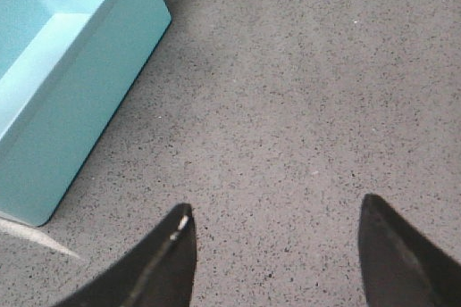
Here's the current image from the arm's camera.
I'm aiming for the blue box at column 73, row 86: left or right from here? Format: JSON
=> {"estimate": "left"}
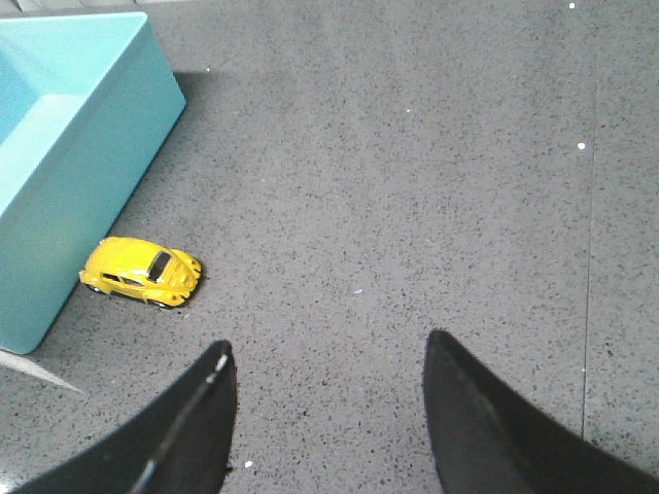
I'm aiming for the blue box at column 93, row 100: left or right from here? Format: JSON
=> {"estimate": "left"}
